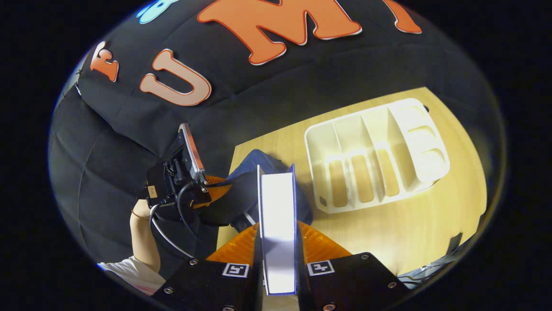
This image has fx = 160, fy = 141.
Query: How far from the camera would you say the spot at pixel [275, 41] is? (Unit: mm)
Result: 309
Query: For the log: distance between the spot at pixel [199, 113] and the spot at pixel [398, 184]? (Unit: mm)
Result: 806
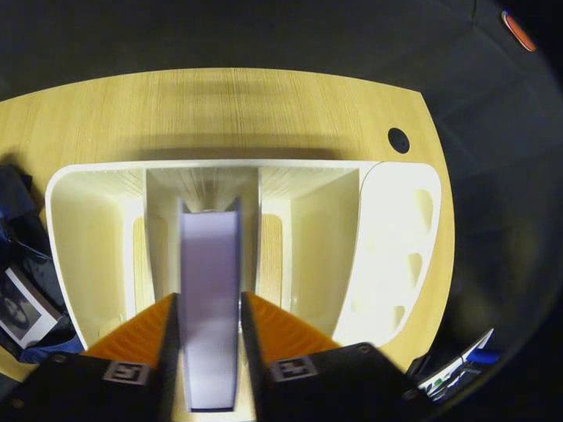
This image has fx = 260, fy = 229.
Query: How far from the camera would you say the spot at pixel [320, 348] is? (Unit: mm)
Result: 87
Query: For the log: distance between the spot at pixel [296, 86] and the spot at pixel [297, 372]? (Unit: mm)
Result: 433
